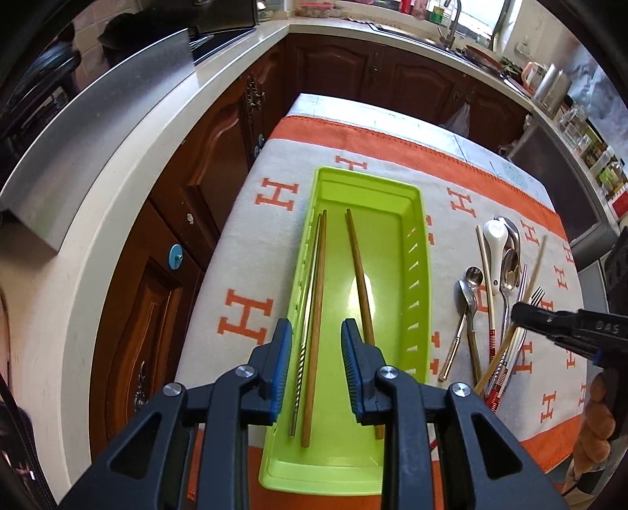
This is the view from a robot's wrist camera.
Along the viewing direction, how far away is the lime-green plastic tray at <418, 274>? 0.213 meters
Camera-to-point at <358, 384> range? 0.075 meters
How far is the point at <216, 281> from where the picture was taken? 0.227 meters
What distance separates the point at <273, 91> from the camera? 0.627 meters
I need to know which is nearer the camera, the point at <260, 158> or the point at <408, 92>. the point at <260, 158>
Checking: how far is the point at <144, 173> from the lime-green plastic tray at <418, 274>? 0.284 meters
